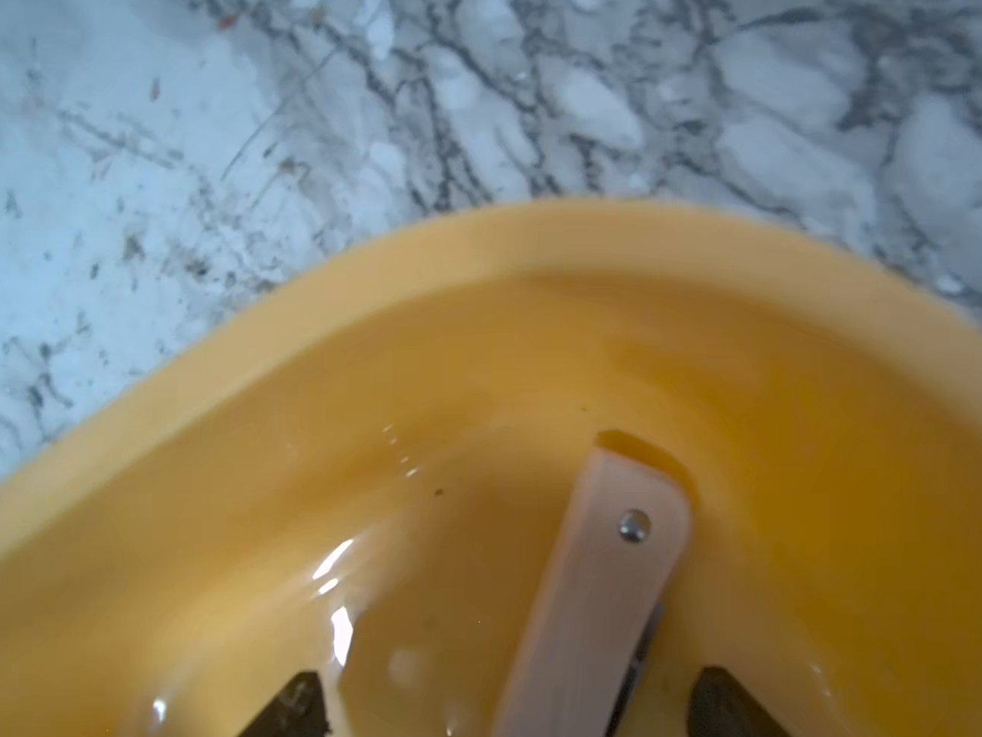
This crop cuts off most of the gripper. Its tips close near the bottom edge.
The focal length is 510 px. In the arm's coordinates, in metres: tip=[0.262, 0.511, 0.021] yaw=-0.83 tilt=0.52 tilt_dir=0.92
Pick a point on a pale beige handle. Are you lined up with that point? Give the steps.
Pale beige handle: at (609, 571)
Where the gripper would land: (500, 685)
Offset right in the picture ≈ 0.022 m
Offset up in the picture ≈ 0.022 m
Picture right, in the arm's axes = (cos(yaw), sin(yaw)) = (cos(-0.83), sin(-0.83)) = (0.675, -0.738)
Picture up, in the arm's axes = (-sin(yaw), cos(yaw)) = (0.738, 0.675)
Move = offset right × picture right + offset up × picture up = 0.022 × (0.675, -0.738) + 0.022 × (0.738, 0.675) = (0.031, -0.001) m
Goal = tip + move = (0.262, 0.511) + (0.031, -0.001) = (0.293, 0.510) m
Distance to move = √(0.031² + (-0.001)²) = 0.031 m
Lined up (within 0.02 m)? 0.031 ≥ 0.02, so no
